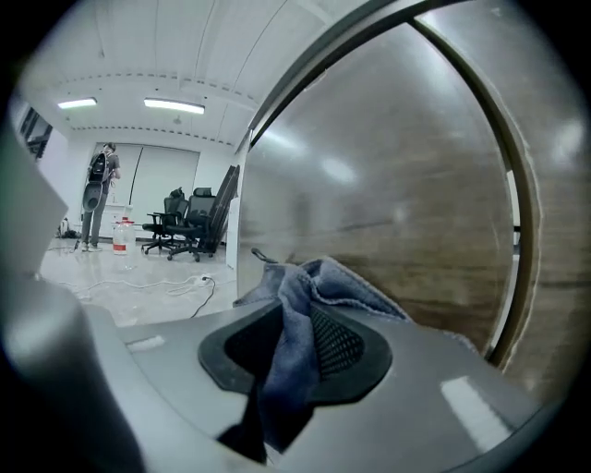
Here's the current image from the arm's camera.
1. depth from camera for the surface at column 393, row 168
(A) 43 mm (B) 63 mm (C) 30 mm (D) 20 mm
B
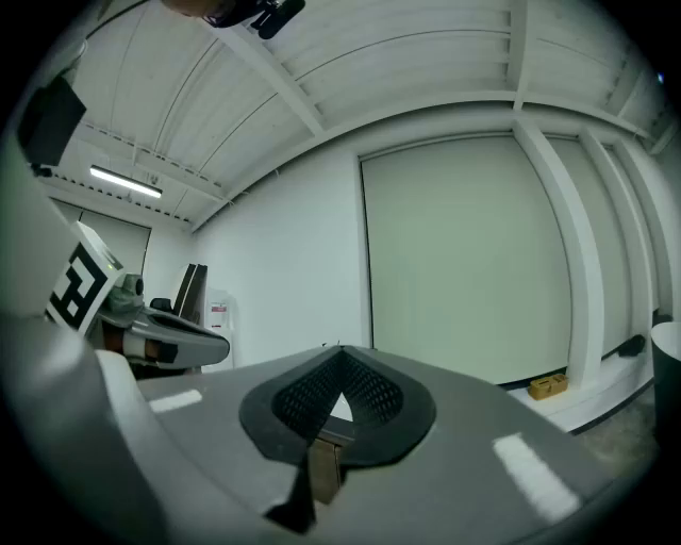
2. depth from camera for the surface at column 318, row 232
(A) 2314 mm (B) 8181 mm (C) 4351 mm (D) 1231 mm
D
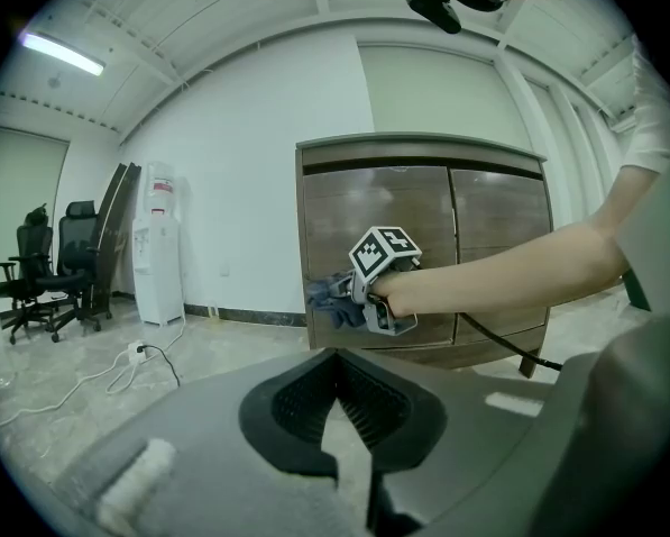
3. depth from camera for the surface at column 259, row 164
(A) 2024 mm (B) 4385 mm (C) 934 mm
C
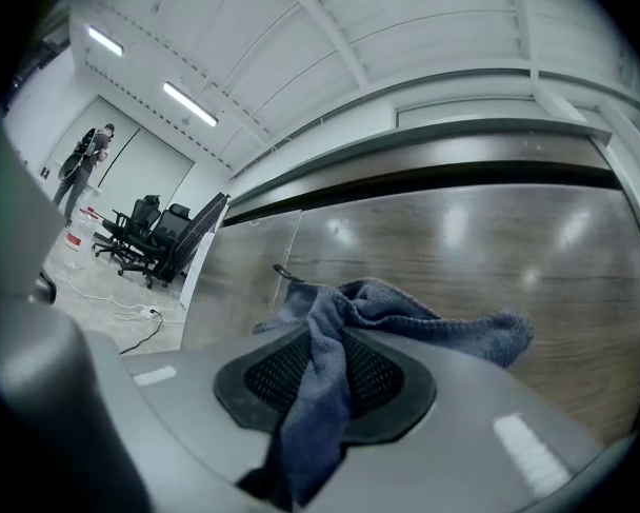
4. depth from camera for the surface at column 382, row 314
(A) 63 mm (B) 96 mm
B
